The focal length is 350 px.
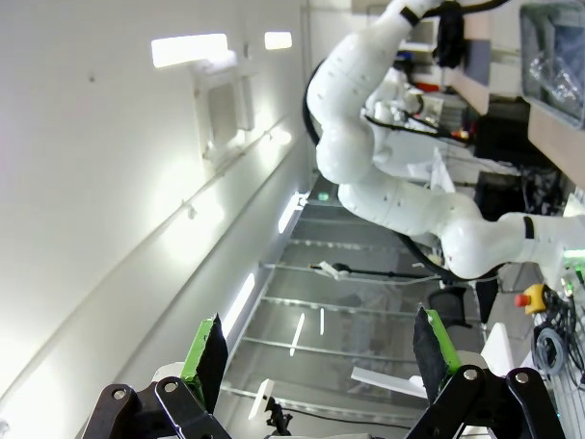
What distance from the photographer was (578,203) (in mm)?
691

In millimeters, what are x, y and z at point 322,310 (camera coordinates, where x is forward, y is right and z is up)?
(3880, 336, -1021)

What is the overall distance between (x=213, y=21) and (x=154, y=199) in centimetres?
150.1

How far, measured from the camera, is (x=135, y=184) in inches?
72.09

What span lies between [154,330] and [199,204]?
953 millimetres

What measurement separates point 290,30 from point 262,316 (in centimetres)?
359.0

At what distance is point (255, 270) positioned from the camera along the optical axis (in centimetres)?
373.1

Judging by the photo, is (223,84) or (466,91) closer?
(466,91)

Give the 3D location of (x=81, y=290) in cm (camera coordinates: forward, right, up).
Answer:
(147.9, -102.2, -33.9)

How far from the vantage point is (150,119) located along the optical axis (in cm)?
189.1

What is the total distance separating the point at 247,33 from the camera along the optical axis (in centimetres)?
302.6

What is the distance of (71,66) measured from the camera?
126.5 centimetres

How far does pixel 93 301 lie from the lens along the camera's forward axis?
1.553 metres

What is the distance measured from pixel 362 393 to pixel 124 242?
254.2 centimetres

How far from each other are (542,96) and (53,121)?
1698 mm

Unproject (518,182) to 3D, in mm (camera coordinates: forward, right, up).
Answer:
(2380, 1782, 300)

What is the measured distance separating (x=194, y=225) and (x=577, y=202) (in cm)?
227.5

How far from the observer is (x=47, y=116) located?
119.2 cm

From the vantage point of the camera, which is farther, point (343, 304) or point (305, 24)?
point (305, 24)

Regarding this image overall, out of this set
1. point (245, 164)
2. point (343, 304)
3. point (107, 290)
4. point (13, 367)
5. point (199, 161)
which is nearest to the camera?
point (13, 367)

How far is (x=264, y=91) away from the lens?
3.571 m

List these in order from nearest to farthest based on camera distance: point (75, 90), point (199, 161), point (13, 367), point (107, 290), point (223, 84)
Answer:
point (13, 367) < point (75, 90) < point (107, 290) < point (199, 161) < point (223, 84)
